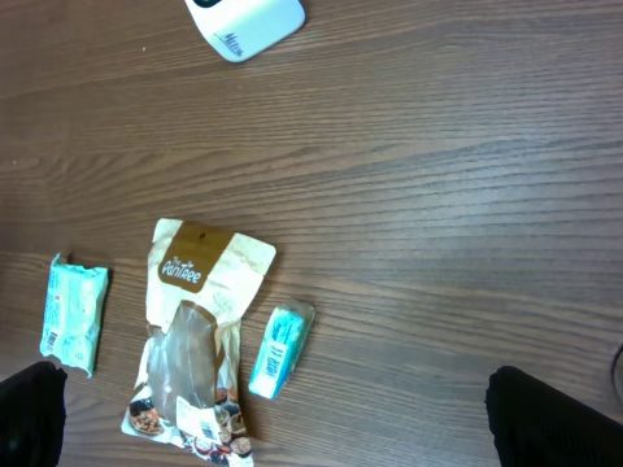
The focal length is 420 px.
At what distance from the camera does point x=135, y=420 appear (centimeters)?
41.7

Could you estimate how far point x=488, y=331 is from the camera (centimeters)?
33.8

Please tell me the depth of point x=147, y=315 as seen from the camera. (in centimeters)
40.8

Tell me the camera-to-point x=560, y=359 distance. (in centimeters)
32.1

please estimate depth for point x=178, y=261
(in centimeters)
38.7

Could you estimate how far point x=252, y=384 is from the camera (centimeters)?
34.4

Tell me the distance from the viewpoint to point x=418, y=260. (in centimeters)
35.7

